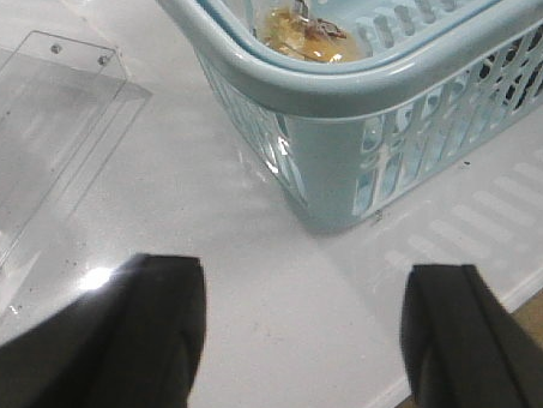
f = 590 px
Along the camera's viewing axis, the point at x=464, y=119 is 357 mm out.
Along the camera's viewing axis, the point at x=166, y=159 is 442 mm out.
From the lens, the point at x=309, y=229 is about 398 mm away.
